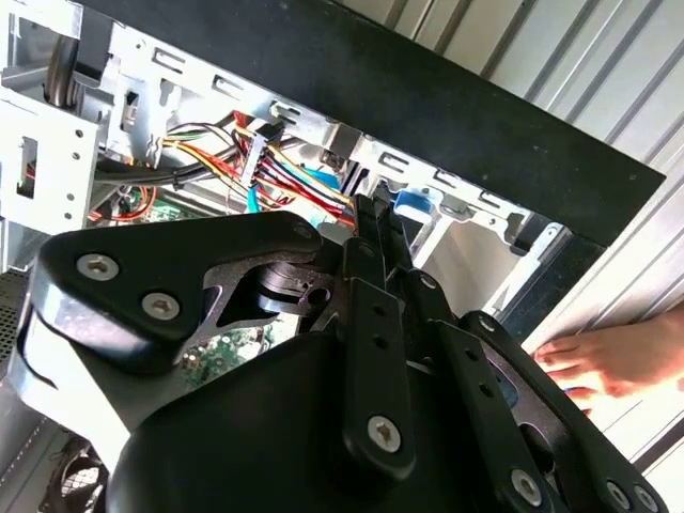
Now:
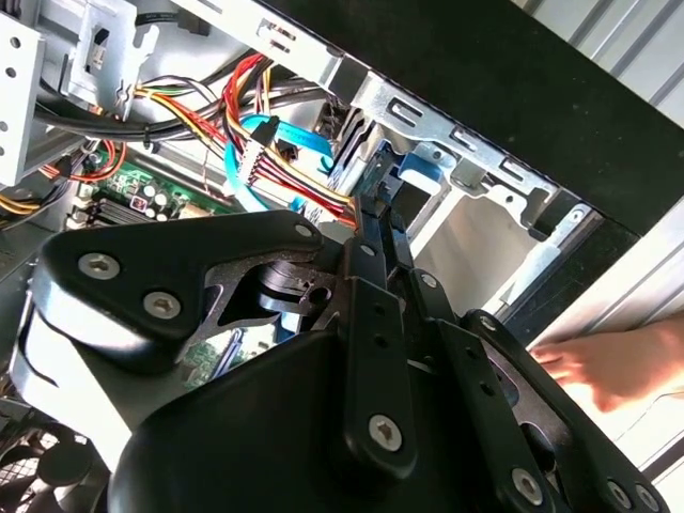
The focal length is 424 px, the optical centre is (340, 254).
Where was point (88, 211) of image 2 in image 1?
hidden
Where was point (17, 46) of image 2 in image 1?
[80, 136]
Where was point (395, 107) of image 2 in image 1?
[386, 159]
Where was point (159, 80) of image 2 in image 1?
[182, 127]
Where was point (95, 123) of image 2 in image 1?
[131, 173]
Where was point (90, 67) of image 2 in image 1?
[123, 125]
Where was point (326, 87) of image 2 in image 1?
[327, 147]
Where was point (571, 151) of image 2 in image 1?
[537, 182]
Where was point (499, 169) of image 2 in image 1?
[479, 200]
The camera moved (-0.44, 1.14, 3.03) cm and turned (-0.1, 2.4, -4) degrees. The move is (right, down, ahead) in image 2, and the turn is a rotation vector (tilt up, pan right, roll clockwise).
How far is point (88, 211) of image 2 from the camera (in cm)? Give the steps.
Match in image 1: hidden, so can't triangulate
Depth by eye ≈ 31.1 cm
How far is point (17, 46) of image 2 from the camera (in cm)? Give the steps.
Match in image 1: (80, 136)
Lens distortion: small
With the camera's turn undone = (80, 136) rotated by (0.1, -2.4, 4) degrees = (64, 113)
Parallax in y = 113 - 46 = 67 px
Pixels from centre = 113 - 254 = -141 px
Depth = (focal length * move down - pixels from centre * move ahead) / parallax = (424 * 1.14 - (-141) * 3.03) / 67 = (483.36 - (-427.23)) / 67 = 910.59 / 67 = 13.6 cm
